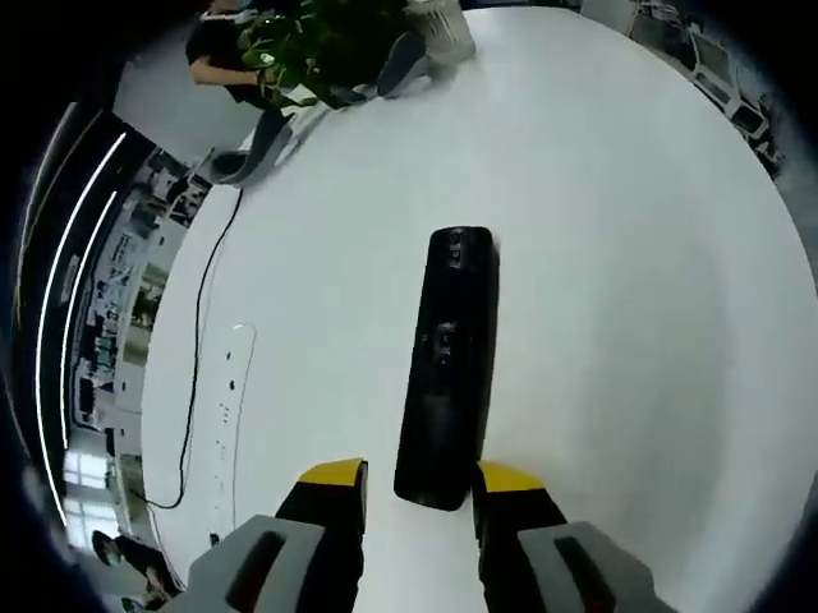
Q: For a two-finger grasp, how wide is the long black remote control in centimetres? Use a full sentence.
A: The physical width of the long black remote control comes out to 4.2 centimetres.
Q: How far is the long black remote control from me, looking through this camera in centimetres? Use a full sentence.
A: Relative to the camera, the long black remote control sits at a depth of 13.0 centimetres.
